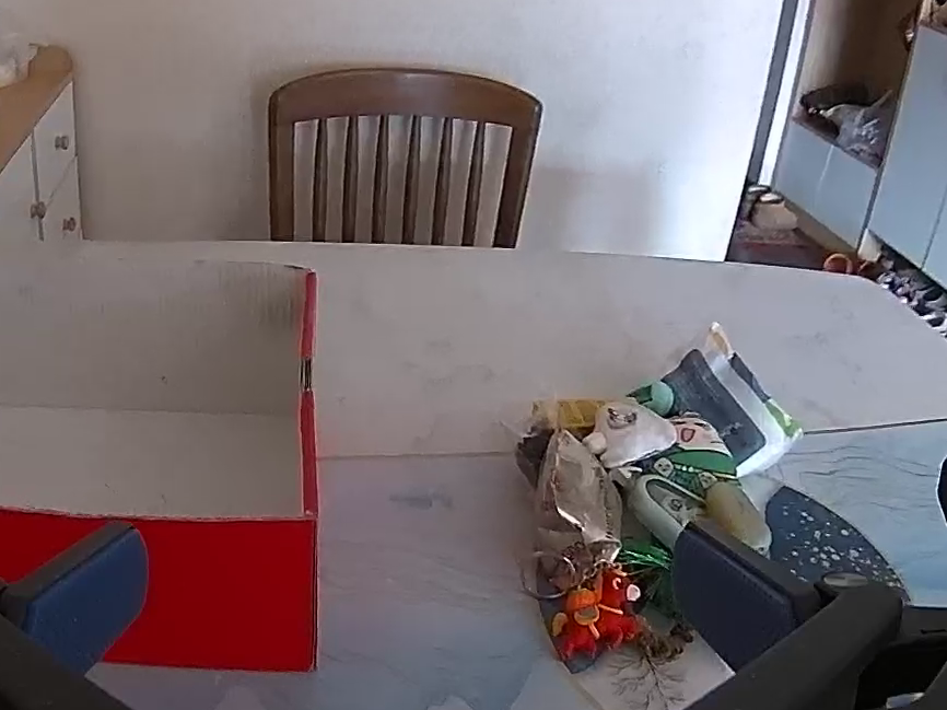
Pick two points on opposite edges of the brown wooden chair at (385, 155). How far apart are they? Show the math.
Real span ~ 44.2 cm
Opposite edges: (267, 152), (532, 160)
Apparent span = sqrt((532 - 267)**2 + (160 - 152)**2) = 265 px
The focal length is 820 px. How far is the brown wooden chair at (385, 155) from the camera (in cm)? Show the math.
Distance = focal length * real span / apparent span = 820 * 44.2 / 265 = 136.8 cm
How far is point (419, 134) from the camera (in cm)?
135.2
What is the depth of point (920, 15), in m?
2.272
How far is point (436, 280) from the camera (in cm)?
73.4
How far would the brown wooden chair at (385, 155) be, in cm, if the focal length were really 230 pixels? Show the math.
Distance = focal length * real span / apparent span = 230 * 44.2 / 265 = 38.4 cm
